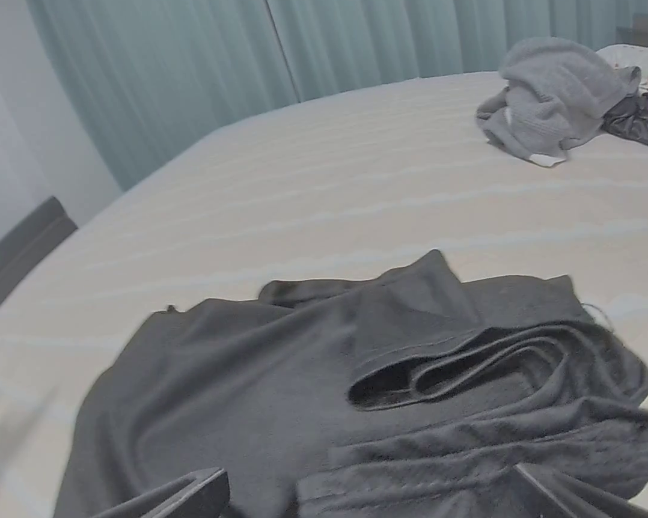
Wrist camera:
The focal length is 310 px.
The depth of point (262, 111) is 162.8 cm.
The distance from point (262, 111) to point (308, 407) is 175.5 cm.
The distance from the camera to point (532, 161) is 29.1 cm.
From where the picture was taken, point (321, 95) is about 149.6 cm away.
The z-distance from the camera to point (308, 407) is 12.8 cm.
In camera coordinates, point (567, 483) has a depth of 5.3 cm.
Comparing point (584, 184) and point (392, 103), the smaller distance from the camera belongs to point (584, 184).
